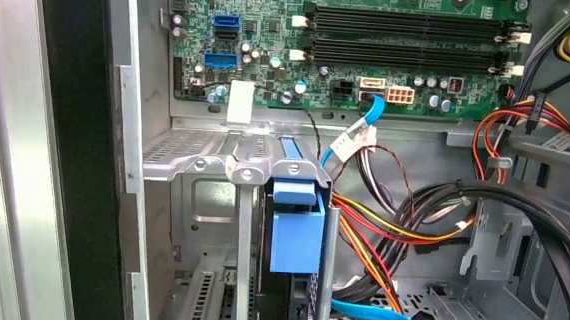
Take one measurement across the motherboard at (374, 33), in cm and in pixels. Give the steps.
Real size: about 23.4 cm
Edges: (171, 31), (529, 36)
Apparent size = sqrt((529 - 171)^2 + (36 - 31)^2) = 358 px
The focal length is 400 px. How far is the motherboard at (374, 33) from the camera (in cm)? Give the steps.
Depth = focal length * real size / apparent size = 400 * 23.4 / 358 = 26.1 cm
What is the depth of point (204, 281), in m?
0.302
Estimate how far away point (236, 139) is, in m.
0.248
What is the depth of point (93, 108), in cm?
12.8
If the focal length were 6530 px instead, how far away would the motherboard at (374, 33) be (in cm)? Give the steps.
Depth = focal length * real size / apparent size = 6530 * 23.4 / 358 = 426.8 cm
